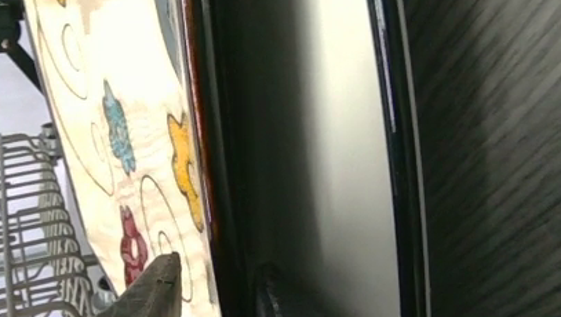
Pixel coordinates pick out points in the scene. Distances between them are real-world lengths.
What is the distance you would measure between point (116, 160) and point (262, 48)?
86 mm

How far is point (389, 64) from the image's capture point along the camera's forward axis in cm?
9.4

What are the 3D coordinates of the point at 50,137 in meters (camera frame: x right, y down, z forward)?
(-0.250, -0.023, 0.629)

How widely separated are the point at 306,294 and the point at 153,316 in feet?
0.128

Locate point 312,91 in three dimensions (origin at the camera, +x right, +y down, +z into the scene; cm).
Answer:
(0.6, -1.2, 11.2)

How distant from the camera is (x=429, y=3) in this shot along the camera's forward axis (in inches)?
4.06

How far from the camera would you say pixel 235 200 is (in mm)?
129

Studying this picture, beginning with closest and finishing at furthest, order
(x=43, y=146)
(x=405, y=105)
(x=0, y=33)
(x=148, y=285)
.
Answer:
(x=405, y=105) < (x=148, y=285) < (x=0, y=33) < (x=43, y=146)

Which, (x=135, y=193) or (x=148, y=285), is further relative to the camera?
(x=135, y=193)

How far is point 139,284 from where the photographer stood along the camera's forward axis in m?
0.120

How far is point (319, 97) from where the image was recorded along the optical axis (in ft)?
0.364

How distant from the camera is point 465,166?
0.101 metres

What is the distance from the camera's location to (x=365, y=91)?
0.327ft

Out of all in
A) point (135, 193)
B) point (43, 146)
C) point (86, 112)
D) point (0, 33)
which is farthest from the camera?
point (43, 146)

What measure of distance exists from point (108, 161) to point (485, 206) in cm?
13.5

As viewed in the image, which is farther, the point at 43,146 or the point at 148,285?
the point at 43,146

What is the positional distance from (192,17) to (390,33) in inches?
1.66

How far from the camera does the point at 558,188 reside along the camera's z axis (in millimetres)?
85

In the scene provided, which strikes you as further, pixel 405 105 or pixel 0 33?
pixel 0 33

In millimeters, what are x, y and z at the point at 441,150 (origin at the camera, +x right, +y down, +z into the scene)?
(27, -1, 106)

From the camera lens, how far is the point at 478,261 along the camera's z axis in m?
0.101

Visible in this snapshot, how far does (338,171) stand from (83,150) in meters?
0.142
